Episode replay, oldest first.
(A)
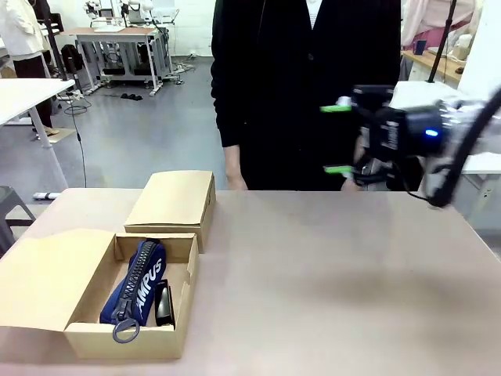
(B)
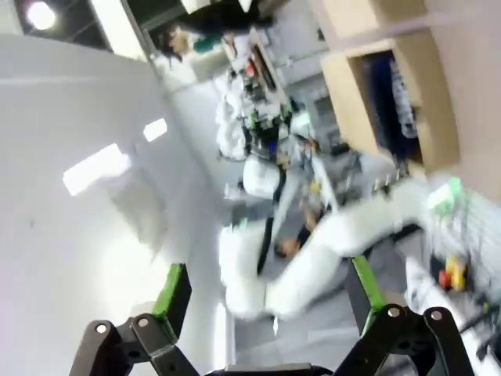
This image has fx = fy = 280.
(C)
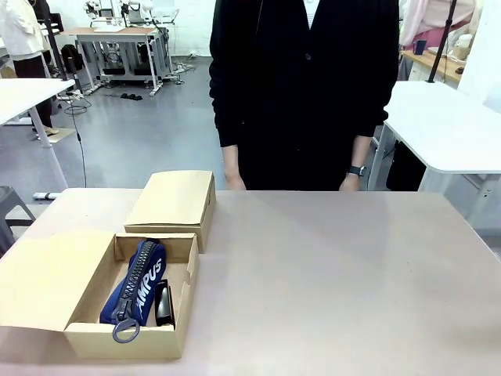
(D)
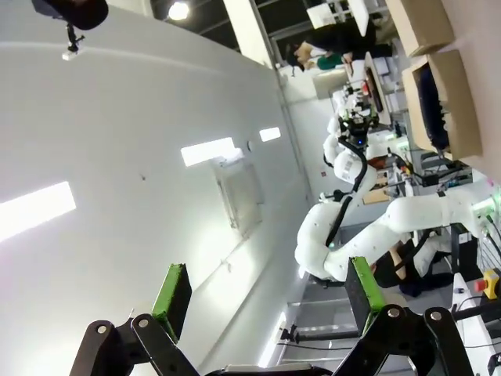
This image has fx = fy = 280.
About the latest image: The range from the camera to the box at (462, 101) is 475 mm.
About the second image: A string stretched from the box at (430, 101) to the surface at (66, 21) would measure 6062 mm.
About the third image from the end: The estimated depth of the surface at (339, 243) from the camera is 696 mm.
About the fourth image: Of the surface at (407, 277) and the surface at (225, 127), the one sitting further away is the surface at (225, 127).
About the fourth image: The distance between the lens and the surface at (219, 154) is 3164 mm.
